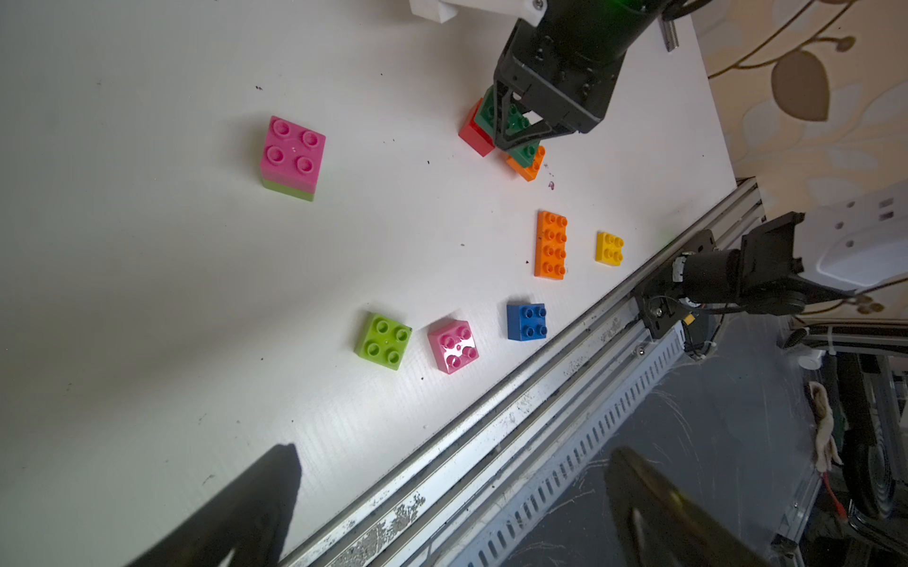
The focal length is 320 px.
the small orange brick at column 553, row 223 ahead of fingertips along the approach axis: 25.1 centimetres
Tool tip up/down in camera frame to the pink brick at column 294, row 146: up
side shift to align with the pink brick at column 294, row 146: left 9.6 centimetres
